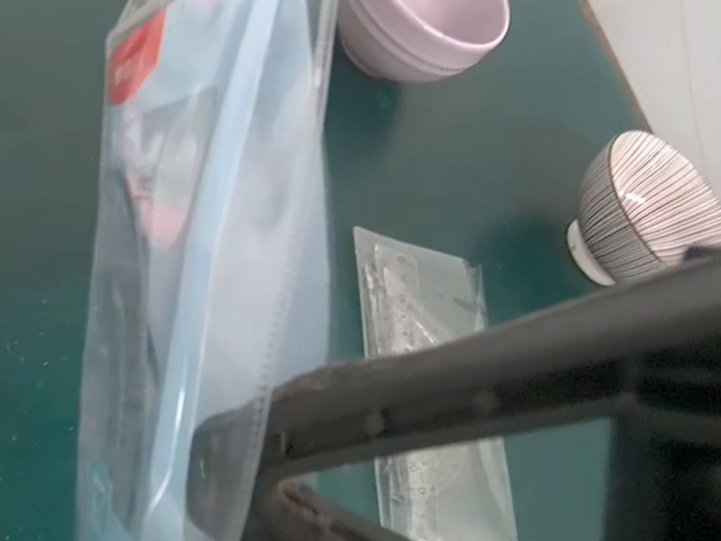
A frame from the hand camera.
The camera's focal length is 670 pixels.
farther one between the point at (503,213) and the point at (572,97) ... The point at (572,97)
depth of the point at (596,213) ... 48 centimeters
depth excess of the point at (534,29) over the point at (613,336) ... 55 centimeters
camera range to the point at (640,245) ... 46 centimeters
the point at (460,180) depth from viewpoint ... 48 centimeters
